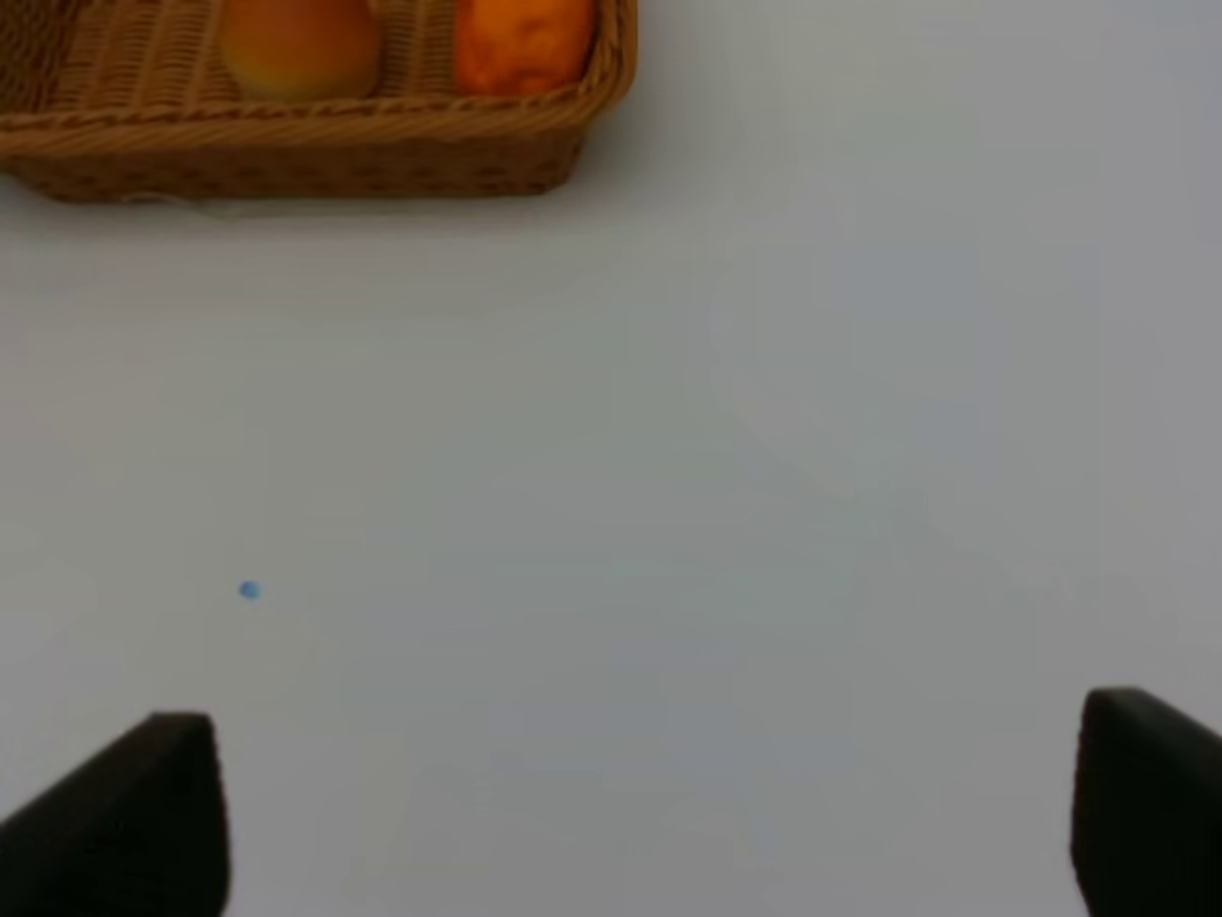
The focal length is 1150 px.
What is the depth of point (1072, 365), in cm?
44.1
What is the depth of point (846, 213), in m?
0.486
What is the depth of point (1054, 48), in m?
0.536
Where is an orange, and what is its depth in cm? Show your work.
Pixel: (520, 41)
Edges: (455, 48), (590, 48)
Span in the image = 590 − 455 = 135 px
Actual span ≈ 5.4 cm
Depth = focal length × actual span / span in the image = 1150 × 5.4 / 135 = 46.0 cm
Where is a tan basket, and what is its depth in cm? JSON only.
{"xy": [304, 163], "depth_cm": 45.8}
